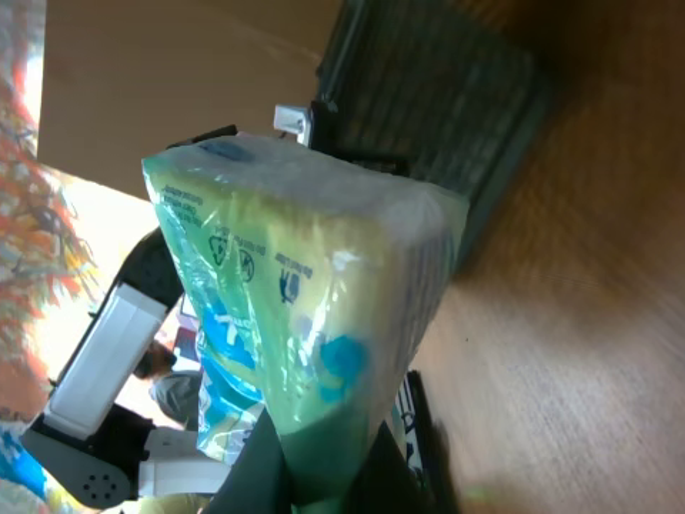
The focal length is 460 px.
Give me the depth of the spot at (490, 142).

Maybe 24.8 inches.

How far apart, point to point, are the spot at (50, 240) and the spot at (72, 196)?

Around 12.8 inches, point to point.

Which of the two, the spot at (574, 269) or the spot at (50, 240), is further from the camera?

I think the spot at (50, 240).

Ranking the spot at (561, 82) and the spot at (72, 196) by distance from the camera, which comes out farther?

The spot at (72, 196) is deeper.

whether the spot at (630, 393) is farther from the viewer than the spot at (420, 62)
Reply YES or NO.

NO

